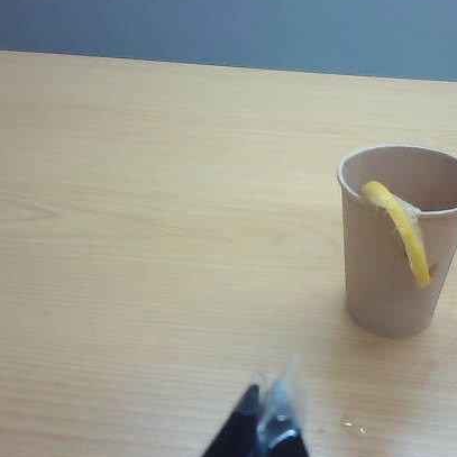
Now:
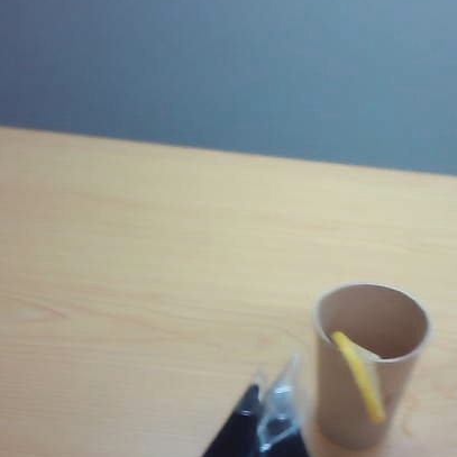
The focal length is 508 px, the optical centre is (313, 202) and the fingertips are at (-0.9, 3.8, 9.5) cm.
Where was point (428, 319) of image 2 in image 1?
out of view
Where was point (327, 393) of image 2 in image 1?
[357, 269]
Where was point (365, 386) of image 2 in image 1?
[407, 233]
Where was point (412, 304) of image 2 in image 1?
out of view
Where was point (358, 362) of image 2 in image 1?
[397, 206]
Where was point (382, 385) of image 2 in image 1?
[425, 245]
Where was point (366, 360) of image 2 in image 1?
[406, 209]
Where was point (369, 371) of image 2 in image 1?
[410, 221]
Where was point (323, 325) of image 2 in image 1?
[351, 182]
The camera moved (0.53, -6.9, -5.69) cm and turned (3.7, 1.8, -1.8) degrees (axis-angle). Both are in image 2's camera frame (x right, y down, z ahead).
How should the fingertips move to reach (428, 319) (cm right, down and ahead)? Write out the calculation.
In image 1: out of view, so can't triangulate
Depth ≈ 33.0 cm
Right of the camera = (x - centre x) · depth / focal length = (428 - 313) · 33.0 / 508 = 7.5 cm
Down from the camera = (y - centre y) · depth / focal length = (319 - 202) · 33.0 / 508 = 7.6 cm
From the fingertips = (right, down, depth) - fingertips = (7.5, 7.6, 33.0) - (-0.9, 3.8, 9.5) = (8.4, 3.8, 23.5) cm
Would the fingertips close on that exact spot? no
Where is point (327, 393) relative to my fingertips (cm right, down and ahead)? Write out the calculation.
In image 1: (357, 269)
Lens distortion: small
With the camera's turn undone = (357, 269) rotated by (-3.7, -1.8, 1.8) degrees = (339, 304)
Shift in y = 304 - 393 = -89 px
Pixels from centre = 304 - 202 = 102 px
Depth = (focal length · move down - pixels from centre · move ahead) / shift = (508 · (-6.9) - 102 · (-5.69)) / (-89) = (-3505.2 - (-580.38)) / (-89) = -2924.82 / (-89) = 32.9 cm
Right of the camera = (x - centre x) · depth / focal length = (327 - 313) · 32.9 / 508 = 0.9 cm
Down from the camera = (y - centre y) · depth / focal length = (393 - 202) · 32.9 / 508 = 12.4 cm
From the fingertips = (right, down, depth) - fingertips = (0.9, 12.4, 32.9) - (-0.9, 3.8, 9.5) = (1.8, 8.6, 23.4) cm
Would the fingertips close on that exact spot? no
